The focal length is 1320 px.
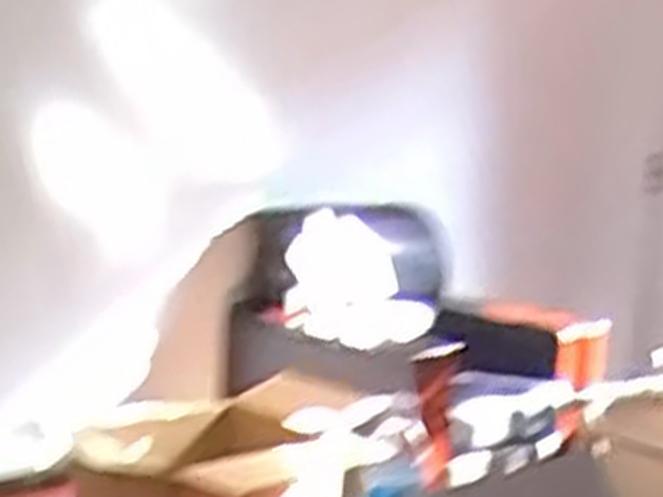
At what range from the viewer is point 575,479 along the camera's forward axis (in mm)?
1990

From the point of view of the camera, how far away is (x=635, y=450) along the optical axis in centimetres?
167.3

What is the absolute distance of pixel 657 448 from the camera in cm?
167.9

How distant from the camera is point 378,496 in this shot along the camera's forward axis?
1.272 meters

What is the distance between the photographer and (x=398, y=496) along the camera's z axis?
1293 mm

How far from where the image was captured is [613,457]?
1.705m
